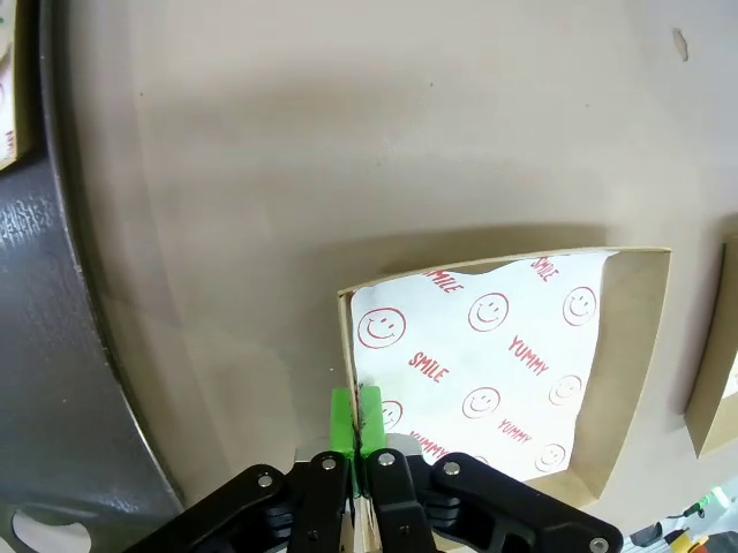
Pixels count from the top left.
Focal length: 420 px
Operator: What's the distance from my viewpoint to point 120,137? No need to be exact.
Robot: 13 cm
Operator: What's the distance from my viewpoint to point 449,128? No need to be exact.
Robot: 14 cm
Operator: What's the distance from my viewpoint to point 524,529? No need to be exact.
Robot: 7 cm
Operator: What's the distance from my viewpoint to point 521,495? No need to be exact.
Robot: 8 cm
Operator: What's the distance from my viewpoint to point 152,528? No need to be exact.
Robot: 19 cm
Operator: What's the distance from my viewpoint to point 675,57? No need to be exact.
Robot: 13 cm
Operator: distance camera point 663,493
No need to be exact.
Robot: 24 cm
Operator: I'm wondering how far point 521,495 is from point 524,529. No need to be exact.
Robot: 1 cm
